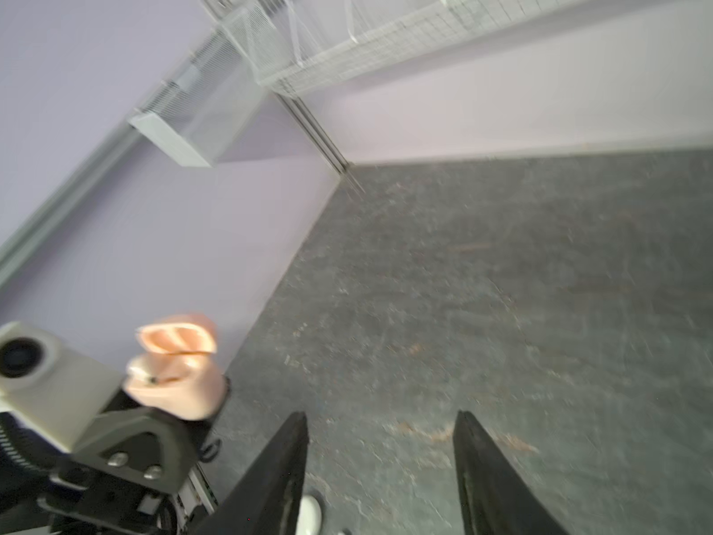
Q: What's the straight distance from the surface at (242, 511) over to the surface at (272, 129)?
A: 78.8 cm
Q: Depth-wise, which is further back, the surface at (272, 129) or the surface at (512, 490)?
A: The surface at (272, 129)
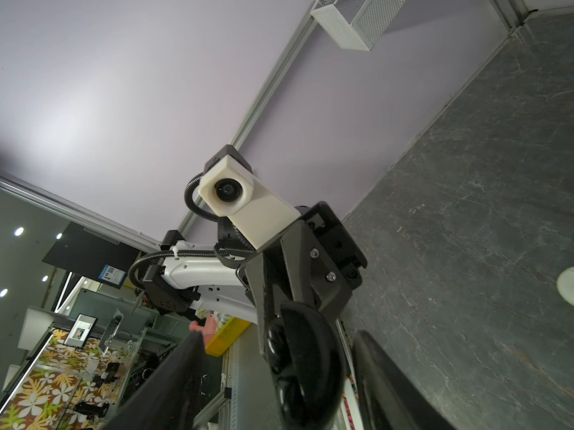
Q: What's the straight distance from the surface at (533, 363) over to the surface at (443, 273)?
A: 15.1 cm
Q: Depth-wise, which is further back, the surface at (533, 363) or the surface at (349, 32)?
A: The surface at (349, 32)
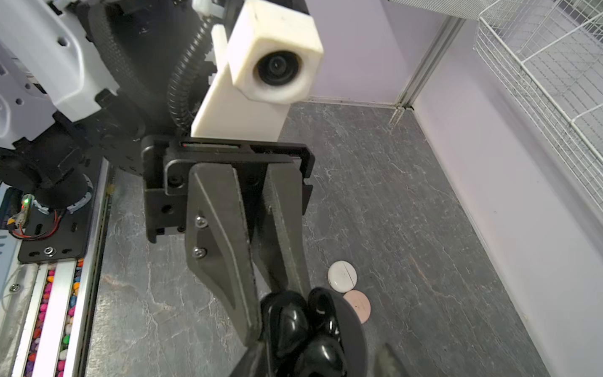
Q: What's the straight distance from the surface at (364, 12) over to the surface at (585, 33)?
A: 39.4 cm
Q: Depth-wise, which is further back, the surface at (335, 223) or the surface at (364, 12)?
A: The surface at (364, 12)
